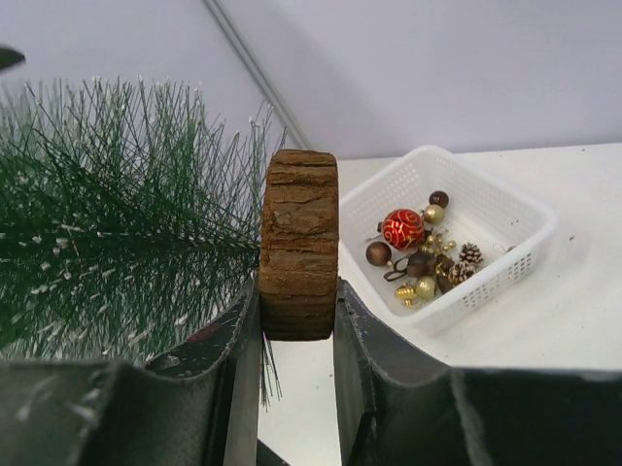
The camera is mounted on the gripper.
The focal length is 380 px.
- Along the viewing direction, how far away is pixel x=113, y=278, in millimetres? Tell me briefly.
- From where the picture was taken, pixel x=113, y=278 is about 161 mm away.
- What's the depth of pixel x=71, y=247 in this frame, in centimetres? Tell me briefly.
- In this image, the depth of pixel x=71, y=247 is roughly 15.7 cm.
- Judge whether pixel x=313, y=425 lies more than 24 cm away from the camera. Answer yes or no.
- Yes.
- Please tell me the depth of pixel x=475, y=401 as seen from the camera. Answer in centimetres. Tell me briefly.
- Seen from the camera, pixel x=475, y=401 lies at a depth of 3.3 cm.
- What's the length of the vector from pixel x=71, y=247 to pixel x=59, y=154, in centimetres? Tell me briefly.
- The actual distance between pixel x=71, y=247 and pixel x=59, y=154 is close to 3.8 cm.
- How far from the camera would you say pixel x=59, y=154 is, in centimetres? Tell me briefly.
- Pixel x=59, y=154 appears at a camera distance of 15.3 cm.
